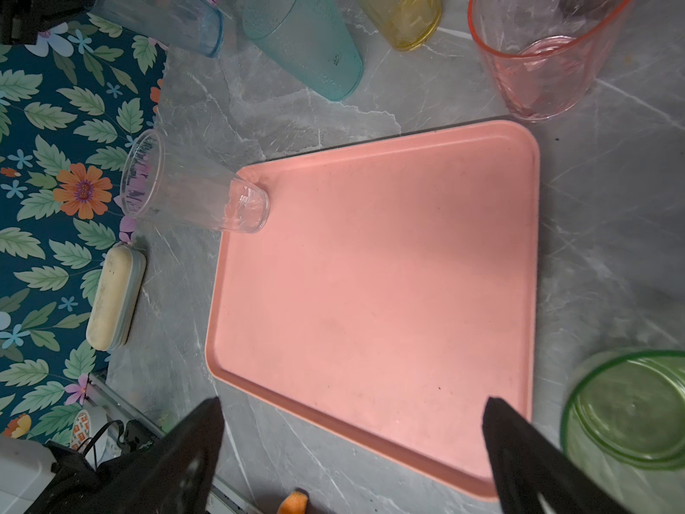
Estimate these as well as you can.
How far into the scene is the spot at (681, 154), counting from the camera?
1. 4cm
2. 11cm
3. 18cm
4. 6cm
Answer:
3.
i need the depth for the spot at (114, 107)
1. 38cm
2. 62cm
Answer:
2.
For the spot at (154, 383) and the spot at (233, 395), whose distance to the camera is larger?
1. the spot at (233, 395)
2. the spot at (154, 383)
Answer:
2.
